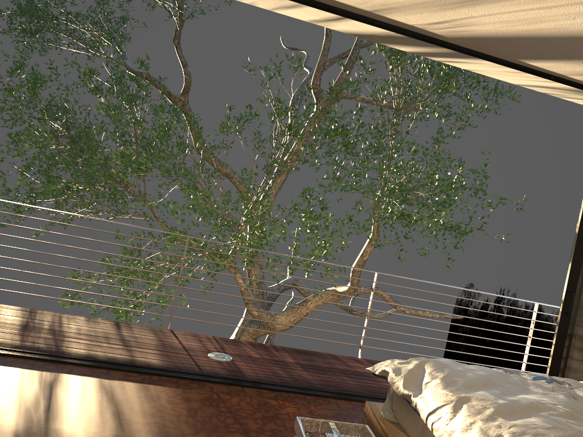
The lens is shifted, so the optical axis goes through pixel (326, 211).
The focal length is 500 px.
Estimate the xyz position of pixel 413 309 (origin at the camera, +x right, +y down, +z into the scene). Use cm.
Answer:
(200, 228, 1168)

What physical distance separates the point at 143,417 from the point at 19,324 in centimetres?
153

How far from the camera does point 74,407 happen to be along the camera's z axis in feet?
8.05

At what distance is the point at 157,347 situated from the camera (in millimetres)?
3555

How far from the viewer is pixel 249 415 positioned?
278cm

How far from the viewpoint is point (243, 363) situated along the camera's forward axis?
3.61 m

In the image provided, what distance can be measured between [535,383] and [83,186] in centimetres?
813

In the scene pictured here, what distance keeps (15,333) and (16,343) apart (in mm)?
214

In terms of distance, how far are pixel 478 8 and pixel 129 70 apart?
9806 mm

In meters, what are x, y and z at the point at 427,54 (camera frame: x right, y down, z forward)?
(0.81, -1.26, 4.04)

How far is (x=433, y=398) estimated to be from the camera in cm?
210

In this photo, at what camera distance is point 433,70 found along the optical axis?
7689 millimetres

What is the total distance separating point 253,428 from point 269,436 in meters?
0.10

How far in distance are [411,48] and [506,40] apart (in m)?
1.06

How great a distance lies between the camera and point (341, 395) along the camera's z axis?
133 inches

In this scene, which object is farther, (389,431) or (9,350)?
(9,350)

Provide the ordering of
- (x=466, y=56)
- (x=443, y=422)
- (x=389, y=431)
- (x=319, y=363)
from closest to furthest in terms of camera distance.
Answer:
(x=443, y=422), (x=389, y=431), (x=466, y=56), (x=319, y=363)

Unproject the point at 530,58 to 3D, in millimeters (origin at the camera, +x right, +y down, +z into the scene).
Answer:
(1331, -991, 3278)

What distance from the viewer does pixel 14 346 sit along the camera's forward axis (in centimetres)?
303

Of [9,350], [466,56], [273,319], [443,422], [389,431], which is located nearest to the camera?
[443,422]

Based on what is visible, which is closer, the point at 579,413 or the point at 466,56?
the point at 579,413

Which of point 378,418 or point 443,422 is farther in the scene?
point 378,418

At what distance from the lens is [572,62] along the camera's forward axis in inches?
122
